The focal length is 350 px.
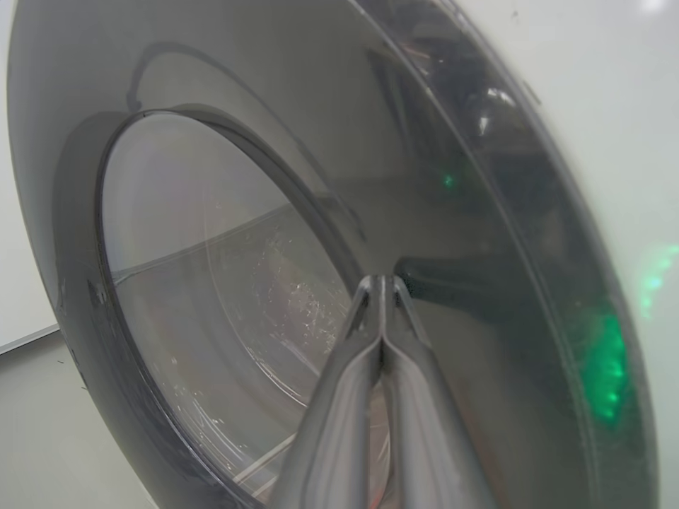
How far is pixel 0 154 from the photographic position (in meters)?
0.730

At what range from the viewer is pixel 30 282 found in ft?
2.634

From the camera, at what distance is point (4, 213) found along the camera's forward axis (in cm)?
75.3

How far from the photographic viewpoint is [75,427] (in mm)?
715

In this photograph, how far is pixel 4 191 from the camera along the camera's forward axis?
0.748 metres

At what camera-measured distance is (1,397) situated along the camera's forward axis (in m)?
0.798

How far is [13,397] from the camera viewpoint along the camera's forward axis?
0.800m

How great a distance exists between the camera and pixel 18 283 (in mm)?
790
